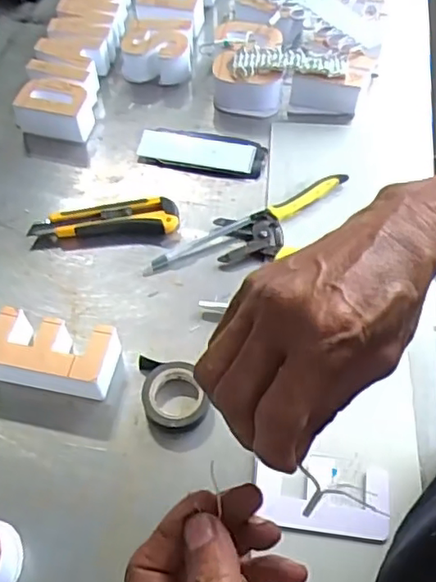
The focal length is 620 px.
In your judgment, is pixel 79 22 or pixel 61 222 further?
pixel 79 22

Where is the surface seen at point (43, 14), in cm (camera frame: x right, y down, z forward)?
(-24.9, -39.6, 87.0)

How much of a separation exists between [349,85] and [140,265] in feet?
1.09

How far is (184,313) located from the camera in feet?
2.02

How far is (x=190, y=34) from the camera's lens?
798mm

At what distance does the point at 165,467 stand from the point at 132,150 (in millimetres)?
374

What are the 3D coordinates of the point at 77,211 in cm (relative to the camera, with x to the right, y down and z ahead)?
(-15.2, -8.6, 66.2)

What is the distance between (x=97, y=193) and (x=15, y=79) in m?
0.25

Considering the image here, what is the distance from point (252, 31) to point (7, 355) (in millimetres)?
494

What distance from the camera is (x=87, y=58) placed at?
0.76 metres

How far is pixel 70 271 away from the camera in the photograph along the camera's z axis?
64.1 cm

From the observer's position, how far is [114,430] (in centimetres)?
55.2

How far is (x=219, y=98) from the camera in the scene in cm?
76.3

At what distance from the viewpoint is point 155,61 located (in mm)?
772

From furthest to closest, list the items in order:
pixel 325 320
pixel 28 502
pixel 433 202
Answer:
pixel 28 502 → pixel 433 202 → pixel 325 320

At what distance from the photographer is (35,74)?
0.74 meters

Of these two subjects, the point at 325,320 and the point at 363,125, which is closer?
the point at 325,320

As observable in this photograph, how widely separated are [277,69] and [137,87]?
0.18 metres

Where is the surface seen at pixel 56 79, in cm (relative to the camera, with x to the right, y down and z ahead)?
(-19.4, -25.5, 73.3)

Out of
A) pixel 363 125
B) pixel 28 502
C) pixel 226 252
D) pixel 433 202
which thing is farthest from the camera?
pixel 363 125

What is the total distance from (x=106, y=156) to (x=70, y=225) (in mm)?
120

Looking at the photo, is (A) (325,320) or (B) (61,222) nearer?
(A) (325,320)

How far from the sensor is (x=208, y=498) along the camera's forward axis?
0.29m
